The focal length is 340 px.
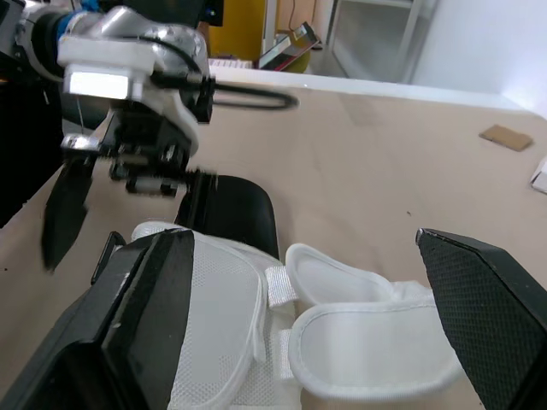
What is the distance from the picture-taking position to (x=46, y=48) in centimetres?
28.7

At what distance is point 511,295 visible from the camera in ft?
0.204

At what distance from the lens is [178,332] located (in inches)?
3.19

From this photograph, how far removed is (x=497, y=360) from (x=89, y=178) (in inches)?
9.55

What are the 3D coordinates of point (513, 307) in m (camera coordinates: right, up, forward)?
(0.045, -0.019, 0.062)

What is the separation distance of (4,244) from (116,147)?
0.533ft

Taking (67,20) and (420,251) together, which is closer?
(420,251)

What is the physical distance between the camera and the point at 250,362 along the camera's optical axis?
164mm

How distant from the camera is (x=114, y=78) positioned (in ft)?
0.545

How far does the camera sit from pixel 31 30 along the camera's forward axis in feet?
0.915

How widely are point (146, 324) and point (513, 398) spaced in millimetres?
72

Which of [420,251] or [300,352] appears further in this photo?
[300,352]

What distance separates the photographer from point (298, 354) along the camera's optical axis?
15.3cm

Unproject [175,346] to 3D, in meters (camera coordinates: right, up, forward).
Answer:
(-0.024, -0.034, 0.078)

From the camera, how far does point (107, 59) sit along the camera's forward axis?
0.163 meters

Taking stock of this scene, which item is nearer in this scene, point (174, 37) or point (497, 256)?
point (497, 256)

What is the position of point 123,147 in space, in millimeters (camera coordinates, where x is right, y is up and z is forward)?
(-95, 36, 208)

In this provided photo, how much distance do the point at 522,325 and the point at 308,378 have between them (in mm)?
106

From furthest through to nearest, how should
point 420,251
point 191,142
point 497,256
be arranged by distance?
point 191,142
point 420,251
point 497,256

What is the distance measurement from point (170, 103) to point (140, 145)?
0.032 metres

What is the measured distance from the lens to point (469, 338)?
0.077 meters

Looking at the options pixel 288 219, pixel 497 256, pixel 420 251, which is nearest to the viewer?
pixel 497 256

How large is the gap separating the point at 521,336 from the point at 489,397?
0.73 inches
